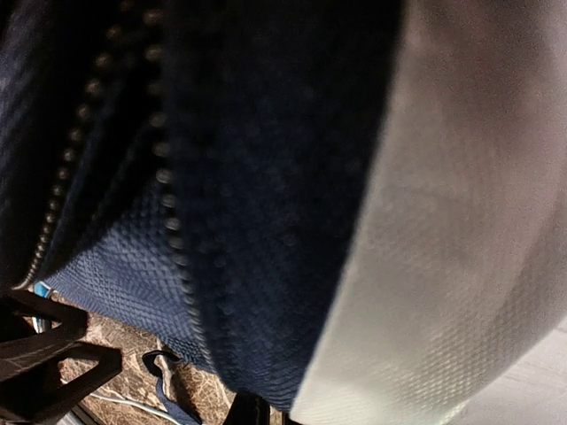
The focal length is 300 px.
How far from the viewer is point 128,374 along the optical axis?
0.22 meters

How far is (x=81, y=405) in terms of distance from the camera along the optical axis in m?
0.27

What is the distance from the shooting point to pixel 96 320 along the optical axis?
0.758 feet

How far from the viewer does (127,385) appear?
218 mm

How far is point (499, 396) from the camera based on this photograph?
0.343 ft

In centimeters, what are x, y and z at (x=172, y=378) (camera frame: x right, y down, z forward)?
(-7.6, 12.2, 19.2)

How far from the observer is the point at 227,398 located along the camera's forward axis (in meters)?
0.17

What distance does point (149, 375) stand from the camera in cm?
20.3

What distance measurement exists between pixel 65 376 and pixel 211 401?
255 millimetres

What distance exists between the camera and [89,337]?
24.0 centimetres

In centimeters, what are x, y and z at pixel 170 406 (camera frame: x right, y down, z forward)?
(-8.2, 15.2, 19.5)

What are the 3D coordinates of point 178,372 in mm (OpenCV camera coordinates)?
(-69, 114, 189)

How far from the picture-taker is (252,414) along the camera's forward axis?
0.200 feet
